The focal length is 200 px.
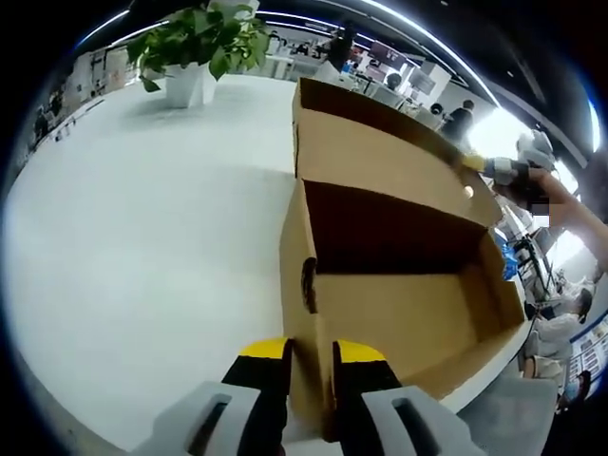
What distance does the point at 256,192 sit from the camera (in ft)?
0.78

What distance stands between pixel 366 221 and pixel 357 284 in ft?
0.21

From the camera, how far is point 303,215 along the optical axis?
11.4 centimetres

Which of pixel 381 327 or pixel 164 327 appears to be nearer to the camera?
pixel 164 327

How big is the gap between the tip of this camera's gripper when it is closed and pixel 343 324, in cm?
5.2

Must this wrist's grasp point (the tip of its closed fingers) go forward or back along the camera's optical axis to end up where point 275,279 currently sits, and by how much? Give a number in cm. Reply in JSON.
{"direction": "forward", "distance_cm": 5.9}

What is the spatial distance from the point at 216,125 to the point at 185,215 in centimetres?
23.9

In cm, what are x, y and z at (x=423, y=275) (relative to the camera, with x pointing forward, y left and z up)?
(22.1, -13.7, -3.6)

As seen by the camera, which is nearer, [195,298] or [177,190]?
[195,298]

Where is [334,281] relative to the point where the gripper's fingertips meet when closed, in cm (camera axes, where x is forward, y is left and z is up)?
(5.9, -2.3, 1.7)

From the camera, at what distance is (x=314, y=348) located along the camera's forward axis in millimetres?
86

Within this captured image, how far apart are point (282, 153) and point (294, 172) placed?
5.4cm

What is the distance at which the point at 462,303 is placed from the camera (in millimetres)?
213

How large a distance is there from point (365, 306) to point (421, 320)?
0.245 feet

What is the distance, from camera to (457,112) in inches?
75.55

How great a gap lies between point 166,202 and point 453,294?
0.38 metres

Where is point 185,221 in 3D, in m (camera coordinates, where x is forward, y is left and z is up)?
(0.183, 0.137, 0.026)

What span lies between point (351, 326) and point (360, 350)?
74 millimetres

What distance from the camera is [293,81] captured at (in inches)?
81.57

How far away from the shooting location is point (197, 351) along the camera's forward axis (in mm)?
125

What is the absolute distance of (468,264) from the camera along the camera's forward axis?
0.753ft

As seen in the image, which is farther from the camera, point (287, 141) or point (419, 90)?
point (419, 90)

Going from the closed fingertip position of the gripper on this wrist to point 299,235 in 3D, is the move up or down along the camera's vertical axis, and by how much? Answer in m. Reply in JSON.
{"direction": "up", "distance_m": 0.057}

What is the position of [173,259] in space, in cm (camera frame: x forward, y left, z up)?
(15.7, 13.3, -1.3)

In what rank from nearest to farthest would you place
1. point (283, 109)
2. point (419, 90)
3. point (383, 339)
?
point (383, 339)
point (283, 109)
point (419, 90)

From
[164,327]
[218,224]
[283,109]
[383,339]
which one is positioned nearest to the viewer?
[164,327]

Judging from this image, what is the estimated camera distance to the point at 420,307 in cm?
19.5
